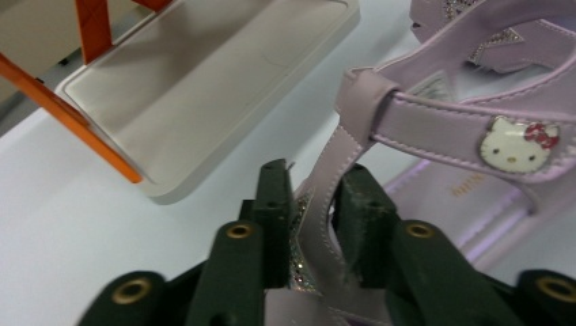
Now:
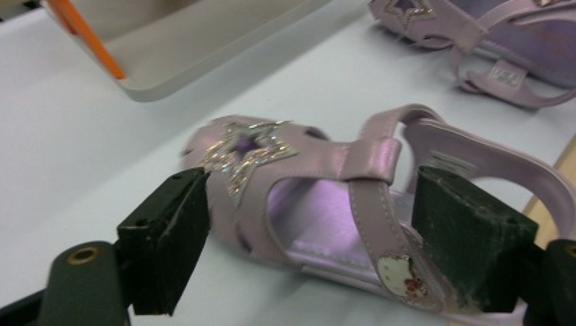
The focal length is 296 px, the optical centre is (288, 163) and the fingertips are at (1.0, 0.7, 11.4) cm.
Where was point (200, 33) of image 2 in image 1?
[215, 101]
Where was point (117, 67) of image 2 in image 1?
[130, 172]
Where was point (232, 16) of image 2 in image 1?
[248, 71]
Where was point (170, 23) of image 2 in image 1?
[182, 94]
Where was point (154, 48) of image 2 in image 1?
[167, 131]
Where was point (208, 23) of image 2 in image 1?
[222, 86]
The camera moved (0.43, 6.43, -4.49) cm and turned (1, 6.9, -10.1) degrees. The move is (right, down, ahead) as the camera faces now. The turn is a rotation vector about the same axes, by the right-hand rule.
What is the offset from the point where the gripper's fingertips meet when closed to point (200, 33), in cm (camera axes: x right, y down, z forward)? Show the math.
In image 1: (215, 101)
Lens distortion: small
Corrected for the turn = (215, 101) rotated by (-1, -6.9, 10.1) degrees = (189, 89)
Shift in y = 89 - 33 = 56 px
Pixels from centre = 89 - 163 = -74 px
Depth = (focal length * move down - pixels from centre * move ahead) / shift = (296 * 6.43 - (-74) * (-4.49)) / 56 = (1903.28 - 332.26) / 56 = 1571.02 / 56 = 28.1 cm
Right of the camera = (x - centre x) * depth / focal length = (200 - 288) * 28.1 / 296 = -8.4 cm
Down from the camera = (y - centre y) * depth / focal length = (33 - 163) * 28.1 / 296 = -12.3 cm
Offset = (right, down, depth) - fingertips = (-8.4, -12.3, 28.1) - (1.0, 0.7, 11.4) = (-9.4, -13.0, 16.7) cm
If I closed now, would that point be between the fingertips? no
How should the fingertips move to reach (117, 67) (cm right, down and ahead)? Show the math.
In image 1: (130, 172)
Lens distortion: small
Corrected for the turn = (130, 172) rotated by (-1, -6.9, 10.1) degrees = (81, 145)
Shift in y = 145 - 67 = 78 px
Pixels from centre = 145 - 163 = -18 px
Depth = (focal length * move down - pixels from centre * move ahead) / shift = (296 * 6.43 - (-18) * (-4.49)) / 78 = (1903.28 - 80.82) / 78 = 1822.46 / 78 = 23.4 cm
Right of the camera ~ -13.7 cm
Down from the camera ~ -7.7 cm
Offset = (right, down, depth) - fingertips = (-13.7, -7.7, 23.4) - (1.0, 0.7, 11.4) = (-14.7, -8.4, 12.0) cm
If I closed now, would that point be between the fingertips? no
